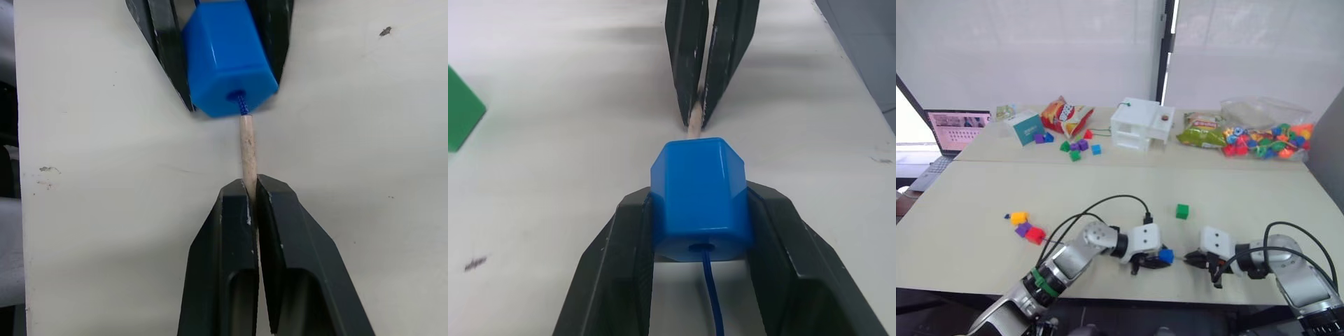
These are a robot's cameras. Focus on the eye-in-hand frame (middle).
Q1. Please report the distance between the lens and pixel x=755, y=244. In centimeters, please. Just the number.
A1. 7.7

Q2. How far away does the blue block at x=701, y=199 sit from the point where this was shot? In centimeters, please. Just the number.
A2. 7.6

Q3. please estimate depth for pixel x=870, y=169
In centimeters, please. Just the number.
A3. 11.0

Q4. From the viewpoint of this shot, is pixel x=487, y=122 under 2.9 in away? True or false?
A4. False.

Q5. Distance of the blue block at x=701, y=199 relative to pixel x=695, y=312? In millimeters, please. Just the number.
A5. 37

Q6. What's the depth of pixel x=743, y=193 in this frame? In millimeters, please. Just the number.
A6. 85

